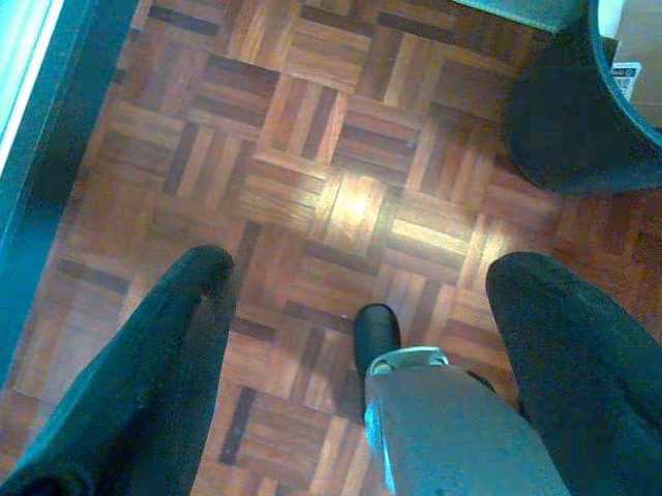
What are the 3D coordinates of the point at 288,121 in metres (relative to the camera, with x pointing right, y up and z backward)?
(-0.070, 0.192, -0.645)

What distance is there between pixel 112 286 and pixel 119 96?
29.4 cm

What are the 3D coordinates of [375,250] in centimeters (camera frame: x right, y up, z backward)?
(6.3, -0.5, -63.3)

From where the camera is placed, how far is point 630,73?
19.95 inches

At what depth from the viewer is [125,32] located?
651 millimetres

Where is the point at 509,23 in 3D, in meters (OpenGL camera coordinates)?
(0.270, 0.346, -0.645)

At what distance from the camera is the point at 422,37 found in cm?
64.8

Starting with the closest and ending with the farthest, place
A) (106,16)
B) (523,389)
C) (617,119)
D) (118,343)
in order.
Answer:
(118,343), (523,389), (617,119), (106,16)

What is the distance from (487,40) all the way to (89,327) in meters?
0.744

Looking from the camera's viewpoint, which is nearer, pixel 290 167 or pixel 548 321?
pixel 548 321

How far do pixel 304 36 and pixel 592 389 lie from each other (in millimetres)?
687

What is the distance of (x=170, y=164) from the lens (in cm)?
64.2

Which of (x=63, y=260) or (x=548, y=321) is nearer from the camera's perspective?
(x=548, y=321)

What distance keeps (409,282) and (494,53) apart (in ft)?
1.237

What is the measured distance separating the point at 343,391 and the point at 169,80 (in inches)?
21.40

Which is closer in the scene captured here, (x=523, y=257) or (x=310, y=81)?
(x=523, y=257)

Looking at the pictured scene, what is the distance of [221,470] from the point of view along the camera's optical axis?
61.3 centimetres

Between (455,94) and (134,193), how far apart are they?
513 mm

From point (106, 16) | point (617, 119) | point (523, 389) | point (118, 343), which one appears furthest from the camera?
point (106, 16)

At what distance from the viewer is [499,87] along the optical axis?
0.642 m

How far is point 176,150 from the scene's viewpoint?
644 millimetres

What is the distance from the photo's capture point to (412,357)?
31.1 centimetres

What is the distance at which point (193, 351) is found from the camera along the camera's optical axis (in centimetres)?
7.0
